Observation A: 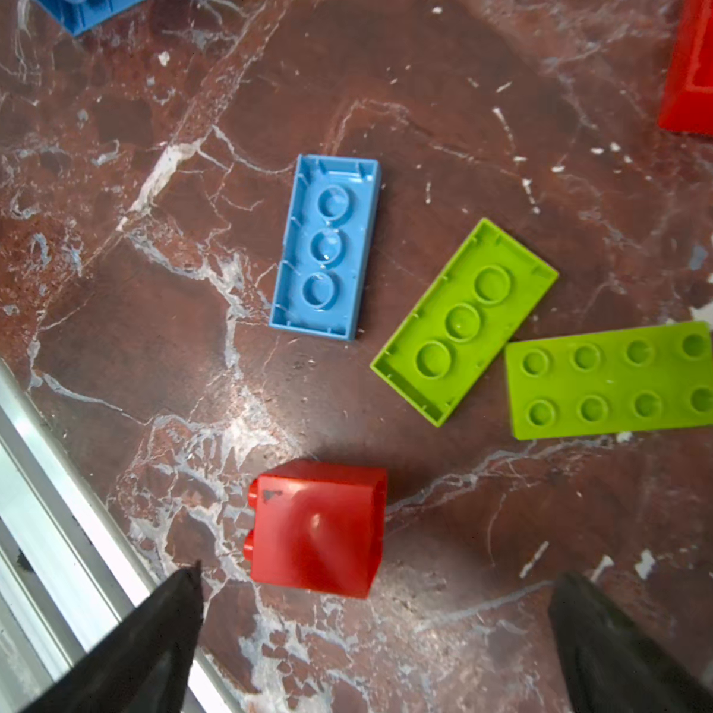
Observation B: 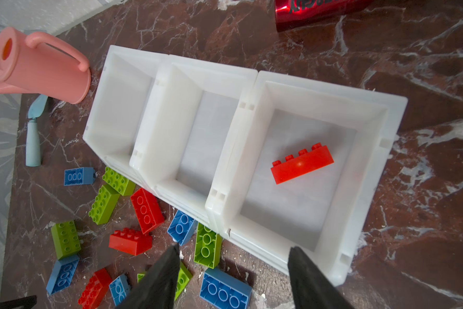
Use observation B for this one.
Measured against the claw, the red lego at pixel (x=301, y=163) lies right.
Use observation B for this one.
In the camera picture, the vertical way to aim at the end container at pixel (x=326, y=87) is up.
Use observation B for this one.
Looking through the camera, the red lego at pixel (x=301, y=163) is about 19.3 cm away.
